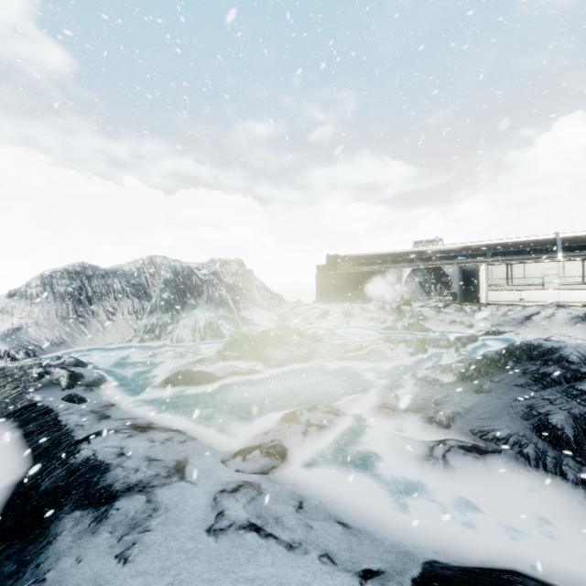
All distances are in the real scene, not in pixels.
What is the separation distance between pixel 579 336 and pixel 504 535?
14003 mm

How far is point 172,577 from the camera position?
2.99 m

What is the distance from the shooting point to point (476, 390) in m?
7.19

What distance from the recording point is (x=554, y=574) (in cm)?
327

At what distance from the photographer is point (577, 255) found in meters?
17.6

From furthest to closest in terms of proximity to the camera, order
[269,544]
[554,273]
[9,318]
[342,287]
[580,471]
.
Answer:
[342,287], [554,273], [9,318], [580,471], [269,544]

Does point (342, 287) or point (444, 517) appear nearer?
point (444, 517)

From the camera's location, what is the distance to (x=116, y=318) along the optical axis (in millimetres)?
19719

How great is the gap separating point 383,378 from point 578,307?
16063mm

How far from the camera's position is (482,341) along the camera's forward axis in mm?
14531

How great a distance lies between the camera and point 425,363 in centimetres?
1155

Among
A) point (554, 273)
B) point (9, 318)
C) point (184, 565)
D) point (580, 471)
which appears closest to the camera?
point (184, 565)

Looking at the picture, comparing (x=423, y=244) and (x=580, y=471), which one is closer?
(x=580, y=471)

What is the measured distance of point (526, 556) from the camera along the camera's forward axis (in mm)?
3549

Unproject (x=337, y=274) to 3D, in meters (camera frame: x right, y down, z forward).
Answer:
(4.19, -1.77, 27.64)

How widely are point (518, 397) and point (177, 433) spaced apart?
7398mm

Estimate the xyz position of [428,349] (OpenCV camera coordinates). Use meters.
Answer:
(5.91, 2.47, 12.83)

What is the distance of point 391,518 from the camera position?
4125 millimetres

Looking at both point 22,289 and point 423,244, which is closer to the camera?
point 22,289

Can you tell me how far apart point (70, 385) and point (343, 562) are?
9615 mm

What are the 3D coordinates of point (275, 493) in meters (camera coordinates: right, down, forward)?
(-0.26, 2.98, 4.34)

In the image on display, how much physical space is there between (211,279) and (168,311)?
502cm

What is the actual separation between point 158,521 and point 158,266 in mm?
24475
